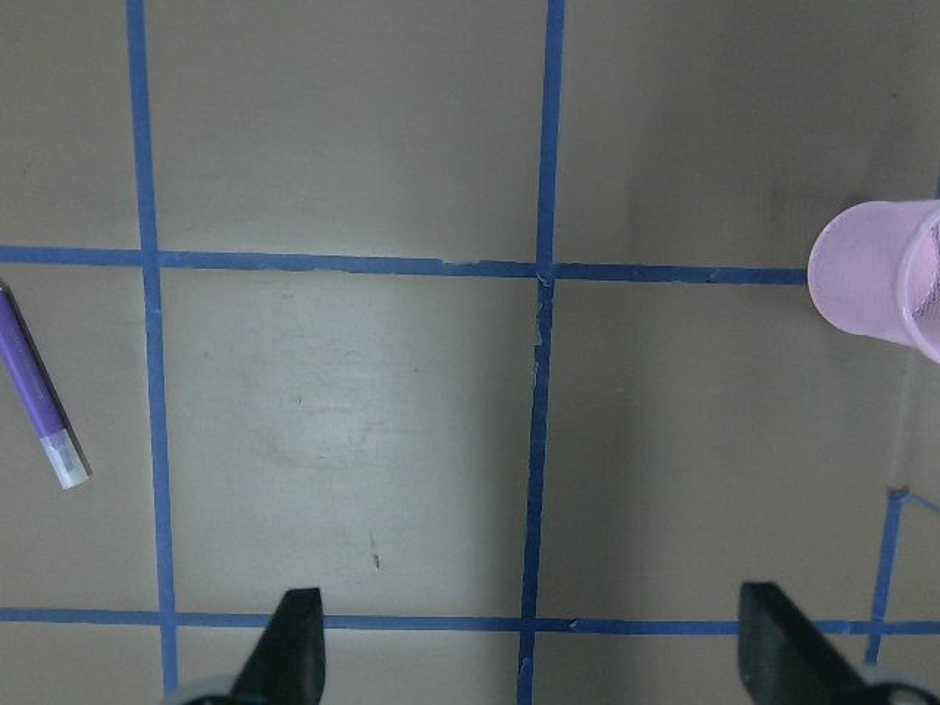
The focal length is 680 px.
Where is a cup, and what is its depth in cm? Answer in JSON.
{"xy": [876, 278], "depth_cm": 34.8}
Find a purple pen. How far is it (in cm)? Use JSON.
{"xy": [35, 388], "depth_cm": 41.8}
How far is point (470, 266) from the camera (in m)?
0.419
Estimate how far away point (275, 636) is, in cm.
12.3
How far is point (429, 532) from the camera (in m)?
0.451
